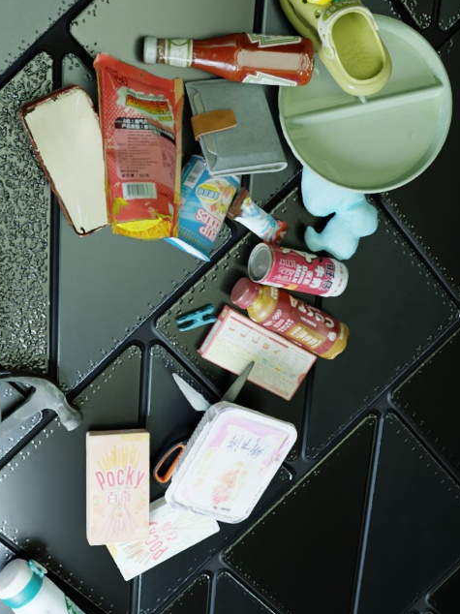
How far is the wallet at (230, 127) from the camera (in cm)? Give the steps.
Opposite edges: (185, 83), (286, 167)
Physical size ≈ 16.1 cm
Apparent size = √((286 − 185)² + (167 − 83)²) = 131 px
Focal length ≈ 890 px
Depth = focal length × physical size ÷ apparent size = 890 × 16.1 ÷ 131 = 109.4 cm
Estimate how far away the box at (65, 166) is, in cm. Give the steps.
Opposite edges: (49, 93), (105, 226)
Physical size ≈ 17.4 cm
Apparent size = √((105 − 49)² + (226 − 93)²) = 144 px
Depth = focal length × physical size ÷ apparent size = 890 × 17.4 ÷ 144 = 107.5 cm
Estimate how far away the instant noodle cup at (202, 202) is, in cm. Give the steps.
Opposite edges: (201, 156), (172, 245)
Physical size ≈ 11.8 cm
Apparent size = √((201 − 172)² + (245 − 156)²) = 94 px
Depth = focal length × physical size ÷ apparent size = 890 × 11.8 ÷ 94 = 111.7 cm
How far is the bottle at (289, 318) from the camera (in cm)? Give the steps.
Opposite edges: (233, 286), (345, 347)
Physical size ≈ 17.6 cm
Apparent size = √((345 − 233)² + (347 − 286)²) = 128 px
Depth = focal length × physical size ÷ apparent size = 890 × 17.6 ÷ 128 = 122.4 cm
